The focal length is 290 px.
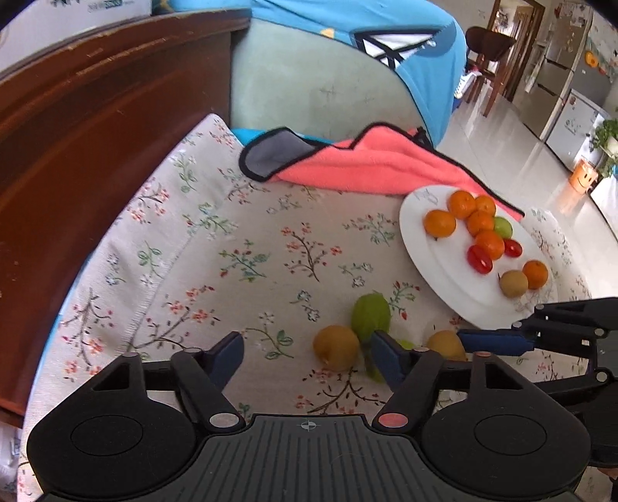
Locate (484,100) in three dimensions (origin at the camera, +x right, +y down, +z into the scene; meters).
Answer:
(1.597, -1.516, 1.948)

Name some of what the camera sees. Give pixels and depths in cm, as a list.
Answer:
- plate (432,270): 23.0 cm
- dark wooden board (96,135): 14.5 cm

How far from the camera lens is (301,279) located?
217mm

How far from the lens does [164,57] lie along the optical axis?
0.177m

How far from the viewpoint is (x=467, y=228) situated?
283 mm

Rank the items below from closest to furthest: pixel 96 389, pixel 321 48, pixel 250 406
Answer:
pixel 96 389, pixel 250 406, pixel 321 48

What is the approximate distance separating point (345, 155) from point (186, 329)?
8.74 inches

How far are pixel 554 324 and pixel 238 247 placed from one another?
244 mm

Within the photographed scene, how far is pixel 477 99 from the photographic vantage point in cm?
207.7

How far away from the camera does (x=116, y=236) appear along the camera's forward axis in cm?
17.8

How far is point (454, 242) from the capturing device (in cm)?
26.8

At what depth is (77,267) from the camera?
160 mm

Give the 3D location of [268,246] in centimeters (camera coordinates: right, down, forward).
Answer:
(-3.4, -1.7, 23.6)

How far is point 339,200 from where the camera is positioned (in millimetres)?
290

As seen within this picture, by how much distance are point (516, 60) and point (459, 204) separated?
4869 millimetres

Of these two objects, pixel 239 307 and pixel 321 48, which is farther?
pixel 321 48

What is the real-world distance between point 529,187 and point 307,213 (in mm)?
1579

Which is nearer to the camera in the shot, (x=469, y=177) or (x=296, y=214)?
(x=296, y=214)
